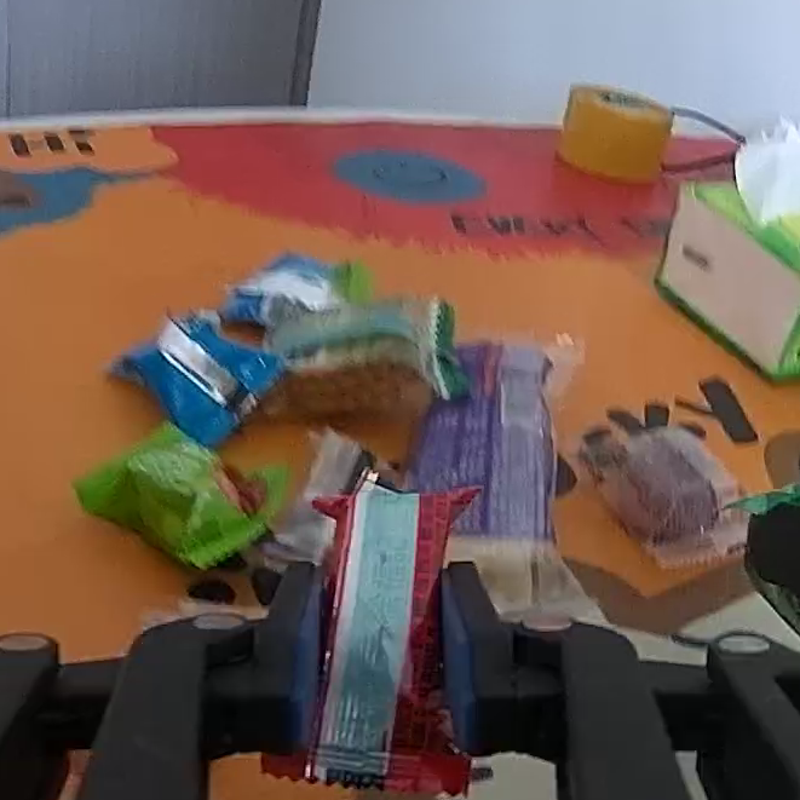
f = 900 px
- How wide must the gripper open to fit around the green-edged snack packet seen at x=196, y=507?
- 3.0 cm
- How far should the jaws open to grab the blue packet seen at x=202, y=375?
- 3.9 cm
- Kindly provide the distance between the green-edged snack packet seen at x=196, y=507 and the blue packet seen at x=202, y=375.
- 7.0 cm
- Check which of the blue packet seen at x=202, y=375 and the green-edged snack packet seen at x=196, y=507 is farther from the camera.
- the blue packet
